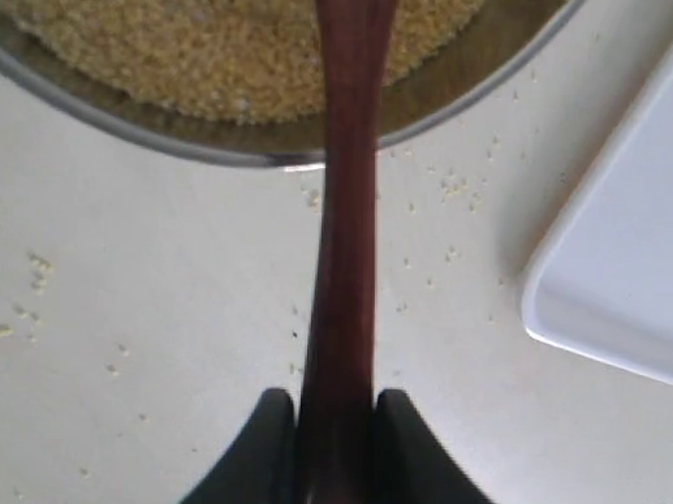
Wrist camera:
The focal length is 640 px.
i need the depth for the white tray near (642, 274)
I need it in centimeters.
About 29.0 cm
How much space is there between your fingertips and the wooden spoon in centimeters?
About 7.5 cm
what's the in-plane offset to the yellow millet from the tool tip's line
I need it in centimeters.
Left by 2.2 cm; up by 6.8 cm
How much lateral travel brings the tool tip in line with the white tray in centimeters?
Right by 13.9 cm
